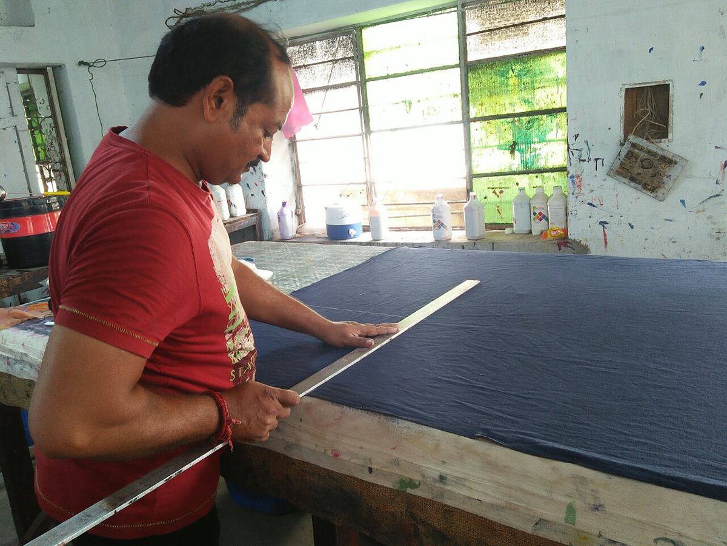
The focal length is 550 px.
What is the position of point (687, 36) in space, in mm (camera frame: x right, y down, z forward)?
(1619, -1178, 2758)

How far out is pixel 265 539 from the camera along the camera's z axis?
205 centimetres

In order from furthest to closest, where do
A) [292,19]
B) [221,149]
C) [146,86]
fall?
[146,86]
[292,19]
[221,149]

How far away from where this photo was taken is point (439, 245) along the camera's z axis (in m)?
3.77

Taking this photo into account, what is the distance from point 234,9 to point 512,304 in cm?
353

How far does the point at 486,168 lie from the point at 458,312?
254 centimetres

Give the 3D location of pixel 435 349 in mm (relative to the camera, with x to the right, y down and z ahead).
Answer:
(164, 172, 1251)

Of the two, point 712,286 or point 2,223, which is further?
point 2,223

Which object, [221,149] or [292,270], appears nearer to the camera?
[221,149]

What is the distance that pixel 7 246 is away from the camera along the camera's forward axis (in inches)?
107

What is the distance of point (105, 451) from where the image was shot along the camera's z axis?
29.9 inches

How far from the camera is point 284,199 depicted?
182 inches

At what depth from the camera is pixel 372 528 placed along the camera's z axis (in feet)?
3.16

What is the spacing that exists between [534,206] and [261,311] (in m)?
2.59

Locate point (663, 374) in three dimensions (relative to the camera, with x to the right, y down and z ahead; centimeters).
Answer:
(56, 19, 104)

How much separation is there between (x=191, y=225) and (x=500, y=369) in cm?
67

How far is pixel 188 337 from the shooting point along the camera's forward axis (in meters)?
0.91

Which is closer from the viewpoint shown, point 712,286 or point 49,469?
point 49,469

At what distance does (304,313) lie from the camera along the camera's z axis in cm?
139

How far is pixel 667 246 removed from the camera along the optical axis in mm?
3059

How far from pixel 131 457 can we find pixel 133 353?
19 centimetres

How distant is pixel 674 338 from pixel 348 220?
3.08 m

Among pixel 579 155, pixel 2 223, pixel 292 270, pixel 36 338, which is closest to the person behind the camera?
pixel 36 338
